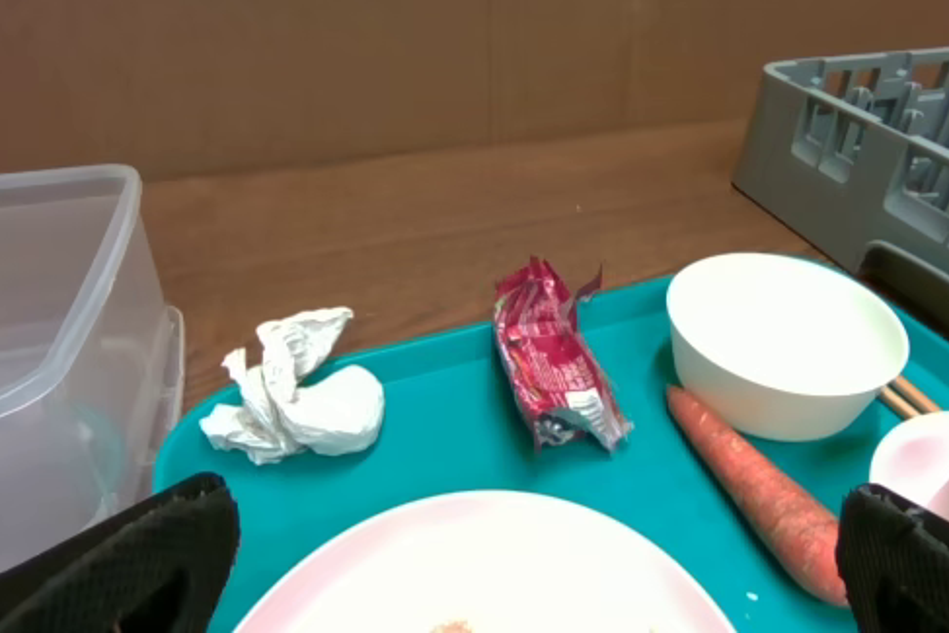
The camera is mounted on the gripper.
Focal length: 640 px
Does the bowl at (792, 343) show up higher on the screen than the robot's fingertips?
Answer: Yes
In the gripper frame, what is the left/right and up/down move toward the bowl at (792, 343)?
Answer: Right by 0.142 meters; down by 0.113 meters
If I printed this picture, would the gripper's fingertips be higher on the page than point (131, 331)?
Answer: No
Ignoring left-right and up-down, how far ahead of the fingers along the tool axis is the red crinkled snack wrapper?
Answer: 0.194 meters
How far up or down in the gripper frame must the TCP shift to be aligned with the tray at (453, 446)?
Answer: Down by 0.137 meters
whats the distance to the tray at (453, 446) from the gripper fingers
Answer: 0.225 meters
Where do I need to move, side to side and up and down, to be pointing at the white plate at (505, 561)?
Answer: Left by 0.013 meters; down by 0.137 meters
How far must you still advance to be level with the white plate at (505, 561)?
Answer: 0.105 meters
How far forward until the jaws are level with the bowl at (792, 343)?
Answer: 0.233 meters
